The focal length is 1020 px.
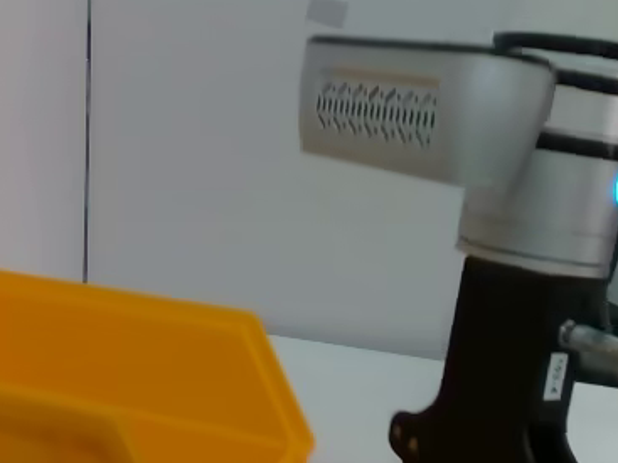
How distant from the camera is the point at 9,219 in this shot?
0.752 meters

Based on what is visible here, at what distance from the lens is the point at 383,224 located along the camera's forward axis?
2.662 ft

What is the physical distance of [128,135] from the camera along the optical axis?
0.841 meters

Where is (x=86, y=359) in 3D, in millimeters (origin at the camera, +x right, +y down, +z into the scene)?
(-114, 66, 525)

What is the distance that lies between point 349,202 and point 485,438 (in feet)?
1.509

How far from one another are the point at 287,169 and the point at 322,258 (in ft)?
0.255

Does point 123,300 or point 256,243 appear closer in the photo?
point 123,300

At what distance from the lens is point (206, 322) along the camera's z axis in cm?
50.0

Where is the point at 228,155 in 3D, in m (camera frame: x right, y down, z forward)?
(-0.065, -0.062, 0.827)

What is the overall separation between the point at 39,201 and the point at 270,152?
0.607 ft

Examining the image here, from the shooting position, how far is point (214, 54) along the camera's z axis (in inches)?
31.94

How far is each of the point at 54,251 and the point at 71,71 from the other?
14.6 centimetres

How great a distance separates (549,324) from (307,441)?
18.3 centimetres

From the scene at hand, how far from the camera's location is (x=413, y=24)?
2.540 ft

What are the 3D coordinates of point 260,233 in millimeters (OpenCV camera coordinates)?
(-40, 1, 835)

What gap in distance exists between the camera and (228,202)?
0.836 meters

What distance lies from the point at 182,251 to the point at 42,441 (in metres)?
0.470

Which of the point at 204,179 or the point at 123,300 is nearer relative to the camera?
the point at 123,300

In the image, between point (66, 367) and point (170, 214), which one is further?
point (170, 214)

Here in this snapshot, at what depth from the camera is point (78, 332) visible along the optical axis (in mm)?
523

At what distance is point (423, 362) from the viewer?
0.794 m
